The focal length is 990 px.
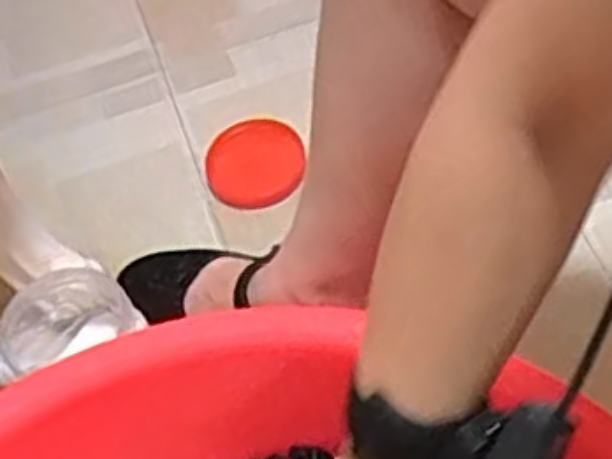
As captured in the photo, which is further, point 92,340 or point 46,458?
point 92,340

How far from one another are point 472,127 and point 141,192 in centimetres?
66.8

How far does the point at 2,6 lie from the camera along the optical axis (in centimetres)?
118.5

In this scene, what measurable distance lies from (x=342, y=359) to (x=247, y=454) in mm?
122

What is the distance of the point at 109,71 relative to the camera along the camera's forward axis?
108.2 centimetres

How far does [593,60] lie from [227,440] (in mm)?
458

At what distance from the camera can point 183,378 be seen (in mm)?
671

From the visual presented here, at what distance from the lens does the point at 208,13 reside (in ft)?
3.62

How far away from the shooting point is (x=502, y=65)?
0.34 metres

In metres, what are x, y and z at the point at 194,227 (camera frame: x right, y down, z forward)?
(-0.106, -0.002, 0.967)

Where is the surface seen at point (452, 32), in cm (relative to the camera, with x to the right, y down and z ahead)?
(7.8, -10.6, 52.5)

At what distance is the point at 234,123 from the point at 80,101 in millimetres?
179

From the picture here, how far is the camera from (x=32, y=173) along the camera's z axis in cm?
100.3

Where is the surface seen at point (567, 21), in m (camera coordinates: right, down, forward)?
(0.089, -0.071, 0.332)

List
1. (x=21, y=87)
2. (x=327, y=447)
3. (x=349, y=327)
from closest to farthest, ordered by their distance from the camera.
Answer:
(x=349, y=327) < (x=327, y=447) < (x=21, y=87)

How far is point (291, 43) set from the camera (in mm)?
1055

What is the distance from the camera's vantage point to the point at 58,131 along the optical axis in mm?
1037

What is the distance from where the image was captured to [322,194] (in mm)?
668

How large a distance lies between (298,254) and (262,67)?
371 mm

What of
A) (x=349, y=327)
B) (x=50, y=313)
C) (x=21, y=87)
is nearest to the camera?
(x=349, y=327)

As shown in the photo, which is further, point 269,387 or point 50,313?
point 50,313

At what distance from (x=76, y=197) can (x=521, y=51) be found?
0.70 m
